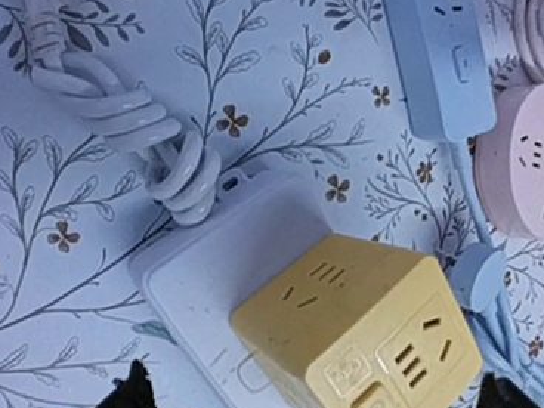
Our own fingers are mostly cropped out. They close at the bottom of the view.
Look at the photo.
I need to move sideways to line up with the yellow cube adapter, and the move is 0.013 meters right.
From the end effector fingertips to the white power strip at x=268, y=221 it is 0.104 meters.
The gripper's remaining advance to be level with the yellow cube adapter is 0.043 meters.
